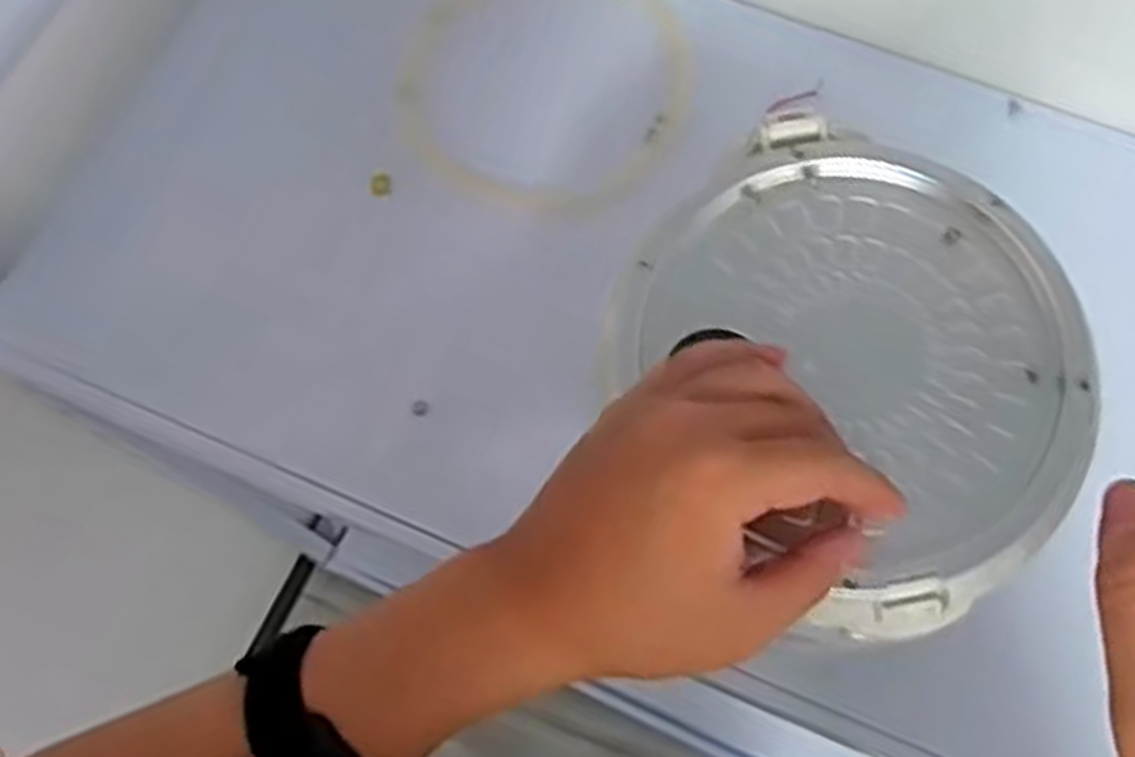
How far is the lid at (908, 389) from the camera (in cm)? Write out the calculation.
Edge pixels: (720, 170), (1024, 564)
Actual size ≈ 20.1 cm
Size in pixels = sqrt((1024 - 720)^2 + (564 - 170)^2) = 498 px
Focal length ≈ 1140 px
Distance = focal length * actual size / size in pixels = 1140 * 20.1 / 498 = 46.0 cm
